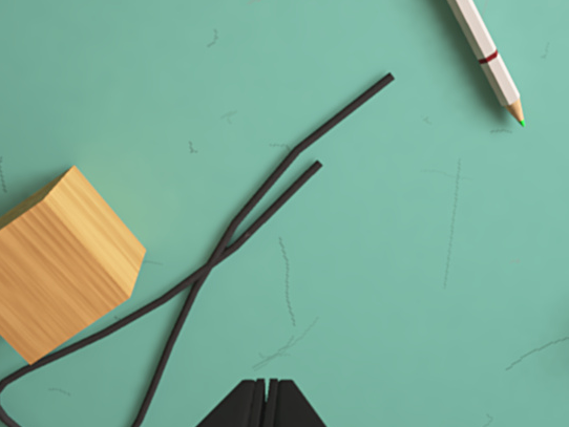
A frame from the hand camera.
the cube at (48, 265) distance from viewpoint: 201 millimetres
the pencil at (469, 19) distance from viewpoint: 217 millimetres
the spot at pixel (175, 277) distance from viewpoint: 247 millimetres
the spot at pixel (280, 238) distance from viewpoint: 245 millimetres
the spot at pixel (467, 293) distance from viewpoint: 258 millimetres
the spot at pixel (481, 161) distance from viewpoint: 240 millimetres
